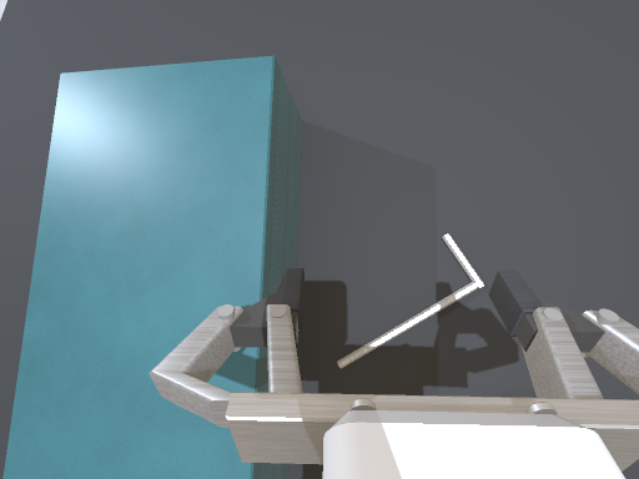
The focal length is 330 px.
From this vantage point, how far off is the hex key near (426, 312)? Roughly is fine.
Approx. 17 cm.
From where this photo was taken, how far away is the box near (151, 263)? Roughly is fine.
Approx. 14 cm.
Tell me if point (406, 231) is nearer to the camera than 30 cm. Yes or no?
Yes.
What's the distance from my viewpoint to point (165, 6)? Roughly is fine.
Approx. 23 cm.
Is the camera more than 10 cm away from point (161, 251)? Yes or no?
Yes.
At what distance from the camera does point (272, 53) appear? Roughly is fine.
Approx. 21 cm.
